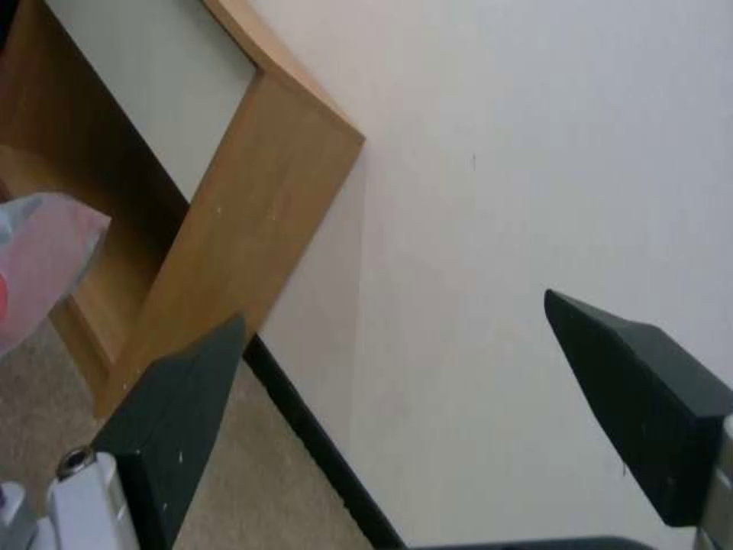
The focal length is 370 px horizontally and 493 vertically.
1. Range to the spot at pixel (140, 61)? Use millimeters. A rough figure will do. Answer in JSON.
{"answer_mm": 455}
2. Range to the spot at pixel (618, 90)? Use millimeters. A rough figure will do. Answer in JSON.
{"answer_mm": 568}
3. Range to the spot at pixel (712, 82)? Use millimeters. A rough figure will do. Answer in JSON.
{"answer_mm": 529}
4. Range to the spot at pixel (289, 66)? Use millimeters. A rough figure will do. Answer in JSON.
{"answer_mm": 515}
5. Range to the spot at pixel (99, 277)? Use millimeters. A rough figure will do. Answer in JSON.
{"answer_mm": 568}
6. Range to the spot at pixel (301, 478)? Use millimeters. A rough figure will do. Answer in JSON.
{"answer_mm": 711}
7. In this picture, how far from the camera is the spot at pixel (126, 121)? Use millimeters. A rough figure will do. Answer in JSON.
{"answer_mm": 722}
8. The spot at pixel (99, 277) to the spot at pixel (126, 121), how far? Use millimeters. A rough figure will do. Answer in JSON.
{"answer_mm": 282}
